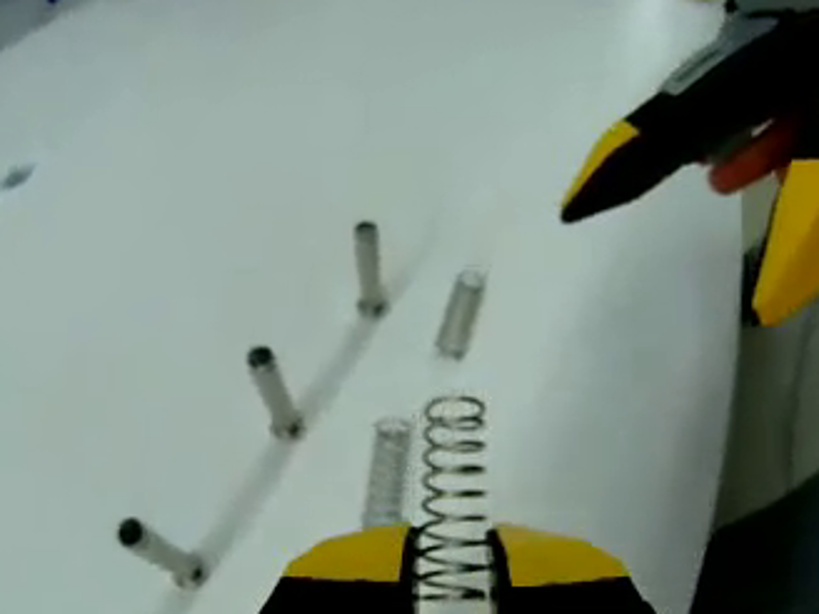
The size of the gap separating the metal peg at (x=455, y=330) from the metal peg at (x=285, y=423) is 3.1 in.
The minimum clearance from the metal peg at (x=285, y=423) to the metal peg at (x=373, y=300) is 2.8 in.
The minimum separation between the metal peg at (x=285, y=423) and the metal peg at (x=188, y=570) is 2.7 in.
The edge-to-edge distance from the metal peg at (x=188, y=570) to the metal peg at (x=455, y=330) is 6.1 in.
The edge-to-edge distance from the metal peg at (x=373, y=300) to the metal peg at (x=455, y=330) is 1.2 in.
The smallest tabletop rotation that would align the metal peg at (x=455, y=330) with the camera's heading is 20 degrees.
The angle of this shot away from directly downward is 40 degrees.
